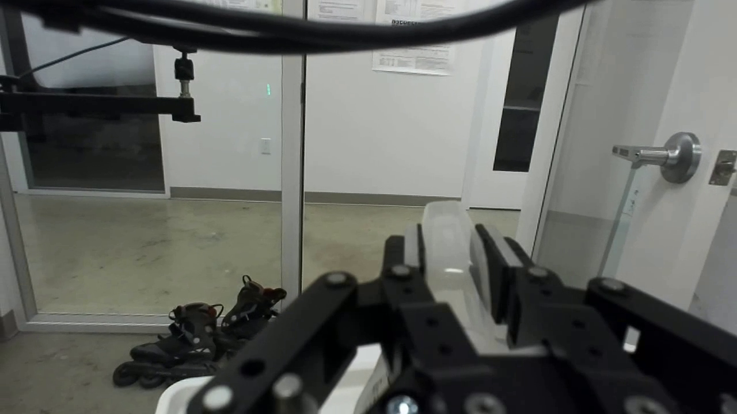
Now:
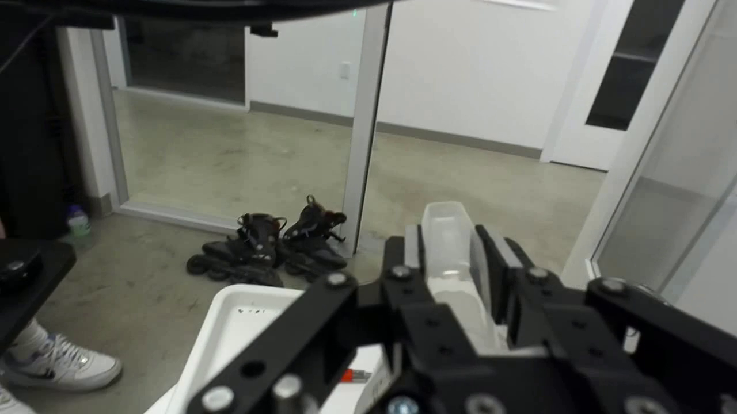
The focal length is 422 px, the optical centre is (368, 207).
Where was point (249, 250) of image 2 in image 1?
[185, 347]
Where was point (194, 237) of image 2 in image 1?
[120, 343]
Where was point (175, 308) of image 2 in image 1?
out of view
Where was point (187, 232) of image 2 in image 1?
[111, 339]
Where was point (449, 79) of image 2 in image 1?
[366, 144]
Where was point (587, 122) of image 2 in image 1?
[494, 168]
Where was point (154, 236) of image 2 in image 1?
[71, 349]
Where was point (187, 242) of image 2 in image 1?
[112, 351]
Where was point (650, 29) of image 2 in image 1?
[529, 84]
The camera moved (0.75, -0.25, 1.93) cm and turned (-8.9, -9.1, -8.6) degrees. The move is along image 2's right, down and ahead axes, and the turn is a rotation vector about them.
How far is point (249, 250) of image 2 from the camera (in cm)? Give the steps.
Same point in image 1: (185, 347)
Lens distortion: small
With the camera's turn undone = (185, 347) rotated by (8.9, 9.1, 8.6) degrees = (252, 251)
Parallax in x = 252 - 249 = 3 px, too small to triangulate
Depth: about 154.3 cm
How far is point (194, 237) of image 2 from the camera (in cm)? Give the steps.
Same point in image 1: (120, 343)
Lens distortion: small
With the camera's turn undone = (120, 343) rotated by (8.9, 9.1, 8.6) degrees = (198, 237)
Parallax in x = 198 - 194 = 4 px, too small to triangulate
Depth: about 184.6 cm
